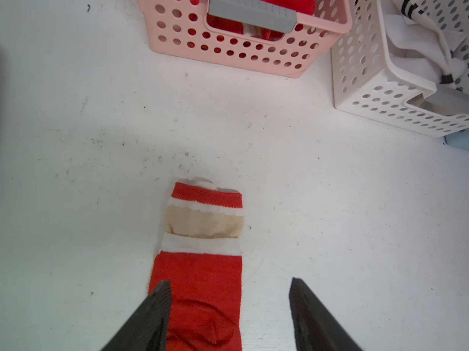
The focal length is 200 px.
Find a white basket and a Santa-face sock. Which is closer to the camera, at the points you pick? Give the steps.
White basket: at (374, 87), depth ≈ 23.1 cm
Santa-face sock: at (198, 259), depth ≈ 18.4 cm
Comparison: 18.4 < 23.1
Closer: Santa-face sock
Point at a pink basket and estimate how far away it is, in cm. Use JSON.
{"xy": [180, 34], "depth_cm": 20.5}
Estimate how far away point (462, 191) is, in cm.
30.6
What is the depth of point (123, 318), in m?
0.165
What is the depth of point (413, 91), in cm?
22.1
